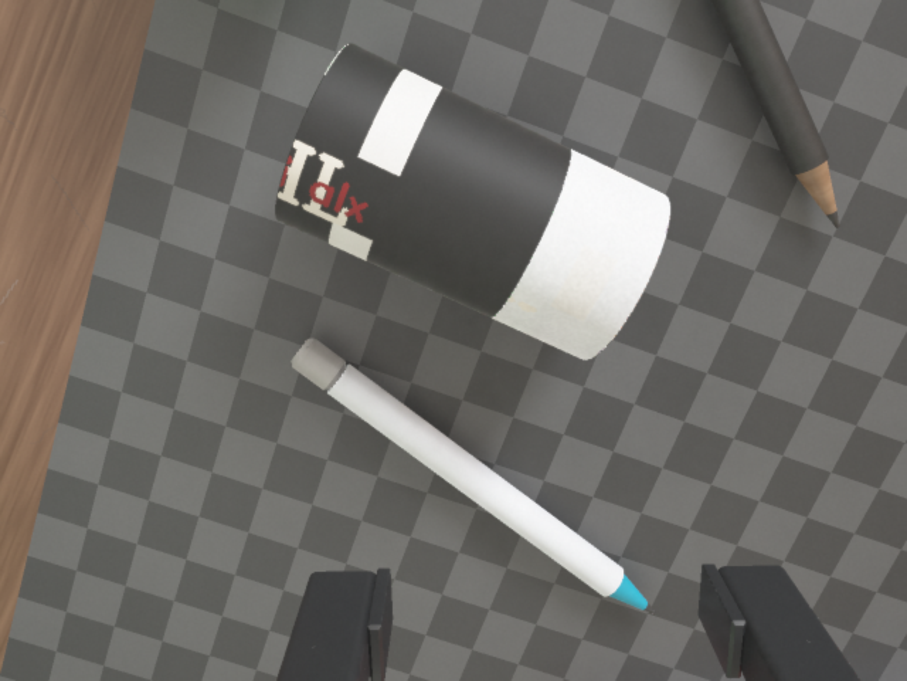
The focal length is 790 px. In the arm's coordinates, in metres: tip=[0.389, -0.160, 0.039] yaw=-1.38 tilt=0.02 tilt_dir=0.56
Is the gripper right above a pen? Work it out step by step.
Pen: pixel (464, 471)
Going straight down, the gripper lands at: (531, 507)
Offset right in the image: about -0.015 m
Offset up in the image: about 0.009 m
Image right, in the arm's axes = (cos(yaw), sin(yaw)) = (cos(-1.38), sin(-1.38)) = (0.190, -0.982)
Image up, in the arm's axes = (-sin(yaw), cos(yaw)) = (0.982, 0.190)
Move = offset right * image right + offset up * image up = -0.015 * (0.190, -0.982) + 0.009 * (0.982, 0.190) = (0.006, 0.016) m
Goal = tip + move = (0.389, -0.160) + (0.006, 0.016) = (0.395, -0.144) m
Distance to move = sqrt(0.006^2 + 0.016^2) = 0.017 m
Lined up (within 0.02 m)? 0.017 < 0.02, so yes
